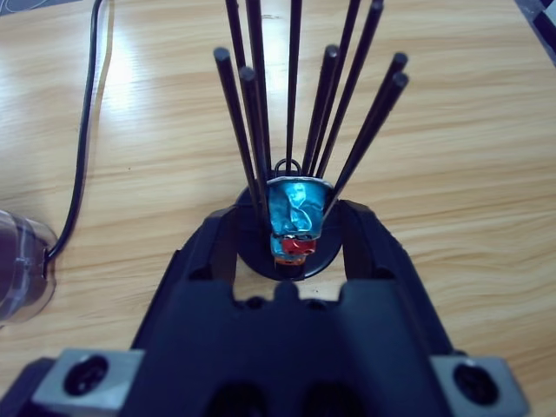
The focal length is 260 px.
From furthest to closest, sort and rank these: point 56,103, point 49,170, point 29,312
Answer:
point 56,103, point 49,170, point 29,312

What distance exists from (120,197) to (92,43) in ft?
0.680

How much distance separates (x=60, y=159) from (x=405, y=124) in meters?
0.376

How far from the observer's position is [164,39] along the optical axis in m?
0.318

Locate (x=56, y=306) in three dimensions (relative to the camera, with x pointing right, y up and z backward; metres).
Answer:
(-0.203, -0.075, -0.225)

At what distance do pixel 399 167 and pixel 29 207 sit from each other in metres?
0.380

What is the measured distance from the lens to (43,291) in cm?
22.0

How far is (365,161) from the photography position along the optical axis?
27.8 centimetres

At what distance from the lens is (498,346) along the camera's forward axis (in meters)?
0.228

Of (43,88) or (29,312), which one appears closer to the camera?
(29,312)

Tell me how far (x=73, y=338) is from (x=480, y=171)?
16.92 inches

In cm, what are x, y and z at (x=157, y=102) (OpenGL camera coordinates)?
(-14.4, 13.5, -29.1)

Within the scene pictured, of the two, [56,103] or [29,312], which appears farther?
[56,103]

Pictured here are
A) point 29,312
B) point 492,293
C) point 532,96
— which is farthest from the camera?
point 532,96

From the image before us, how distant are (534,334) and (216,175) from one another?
341 millimetres

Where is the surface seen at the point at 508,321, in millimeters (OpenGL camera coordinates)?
(207, -93, -235)

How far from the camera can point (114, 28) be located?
12.65 inches

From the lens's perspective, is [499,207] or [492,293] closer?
[492,293]

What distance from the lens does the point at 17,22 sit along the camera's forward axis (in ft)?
1.057

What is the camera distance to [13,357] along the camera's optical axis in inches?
8.30

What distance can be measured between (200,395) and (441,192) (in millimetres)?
297

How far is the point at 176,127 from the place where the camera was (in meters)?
0.283

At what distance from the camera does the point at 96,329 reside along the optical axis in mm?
221
